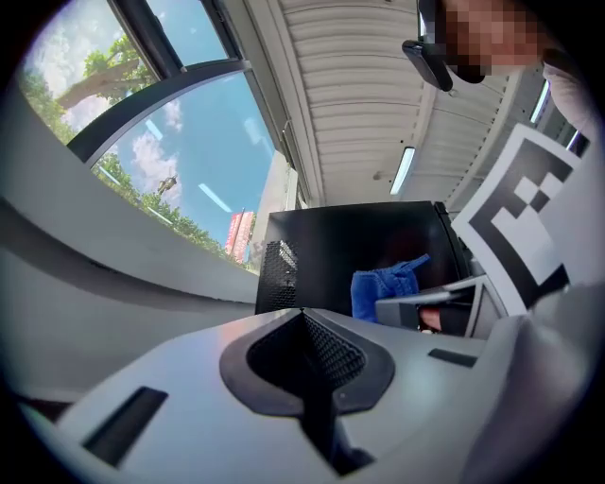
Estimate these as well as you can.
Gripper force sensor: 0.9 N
<question>is the camera less than 70 inches away from the spot at pixel (x=224, y=135)</question>
<answer>Yes.</answer>
<question>So how far away from us is the spot at pixel (x=241, y=275) in this picture? A rough figure will do.</question>
<answer>About 15 inches.</answer>
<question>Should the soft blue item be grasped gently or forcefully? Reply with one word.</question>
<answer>Gently</answer>
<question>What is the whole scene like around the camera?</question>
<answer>The camera is indoors beneath a pale ribbed ceiling with strip lights, and windows on the left look out on trees and a cloudy blue sky. A black boxy object stands ahead with a blue fabric-like item by it. On the right are a black-and-white square-patterned marker and part of a person whose face is blurred.</answer>
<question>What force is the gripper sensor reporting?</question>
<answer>The gripper force sensor reads 0.9 N.</answer>
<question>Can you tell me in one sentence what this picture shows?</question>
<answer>It is a fisheye view over a pale gripper toward a black boxy object and a blue fabric-like item, beside a window and under a ribbed ceiling.</answer>
<question>distance from camera to the cloth near (x=387, y=291)? A rough figure will do.</question>
<answer>About 5 inches.</answer>
